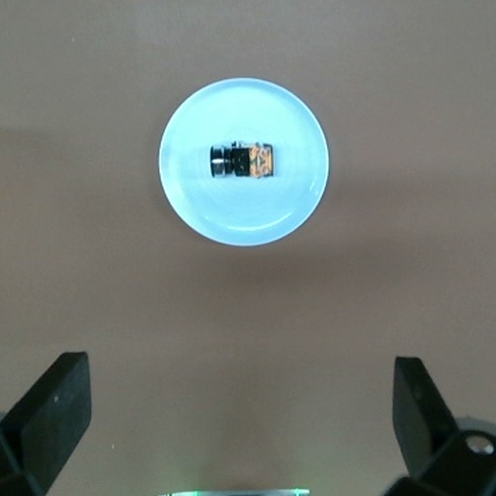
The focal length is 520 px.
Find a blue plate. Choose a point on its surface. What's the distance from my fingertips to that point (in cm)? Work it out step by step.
Where the fingertips would meet: at (246, 369), depth ≈ 16.4 cm
Blue plate: at (237, 211), depth ≈ 59.0 cm
Forward = object depth - fingertip depth = 59.0 - 16.4 = 42.6 cm
Right of the fingertips ≈ -3.8 cm
Down from the fingertips ≈ -2.5 cm
Total distance = √(forward² + right² + down²) = √(42.6² + (-3.8)² + (-2.5)²) = 42.8 cm
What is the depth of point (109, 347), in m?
0.625
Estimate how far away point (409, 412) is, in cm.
13.0
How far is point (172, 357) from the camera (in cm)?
62.8
